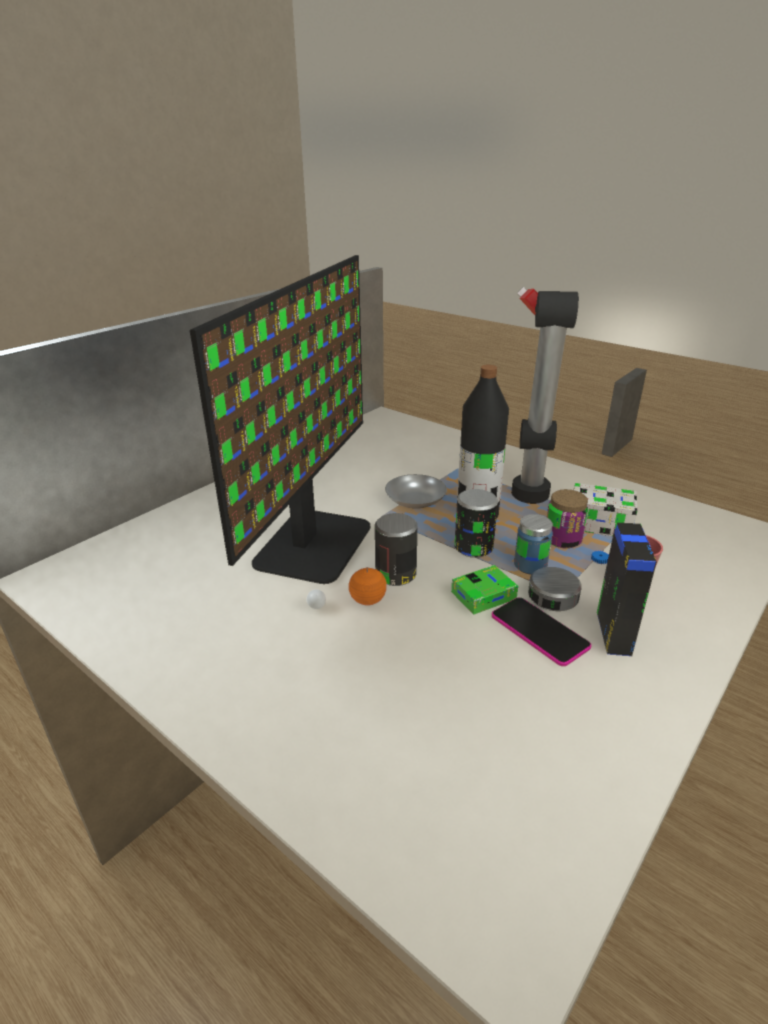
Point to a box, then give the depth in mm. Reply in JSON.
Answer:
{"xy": [607, 507], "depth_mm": 1211}

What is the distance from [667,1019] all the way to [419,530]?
112.0 cm

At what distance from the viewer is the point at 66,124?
3.829 meters

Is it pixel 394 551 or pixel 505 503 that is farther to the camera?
pixel 505 503

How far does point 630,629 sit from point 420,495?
0.567 m

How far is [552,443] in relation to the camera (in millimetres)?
1280

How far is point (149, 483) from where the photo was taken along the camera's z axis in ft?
4.318

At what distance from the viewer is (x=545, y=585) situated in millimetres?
1050

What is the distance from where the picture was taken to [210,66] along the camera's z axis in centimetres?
465.3

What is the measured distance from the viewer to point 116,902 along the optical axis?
149.6 centimetres

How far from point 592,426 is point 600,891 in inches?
138.25

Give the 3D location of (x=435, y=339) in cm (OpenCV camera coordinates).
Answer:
(45.1, -151.0, 554.2)

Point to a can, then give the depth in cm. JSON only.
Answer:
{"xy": [475, 523], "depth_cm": 113.7}

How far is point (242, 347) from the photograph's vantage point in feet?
2.798

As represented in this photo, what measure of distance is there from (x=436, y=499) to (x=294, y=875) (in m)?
0.993

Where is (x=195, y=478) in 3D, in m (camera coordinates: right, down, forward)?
(-0.418, -0.074, 1.404)

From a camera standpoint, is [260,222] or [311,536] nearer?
[311,536]

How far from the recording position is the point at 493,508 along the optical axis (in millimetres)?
1132

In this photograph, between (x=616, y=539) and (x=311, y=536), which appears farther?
(x=311, y=536)
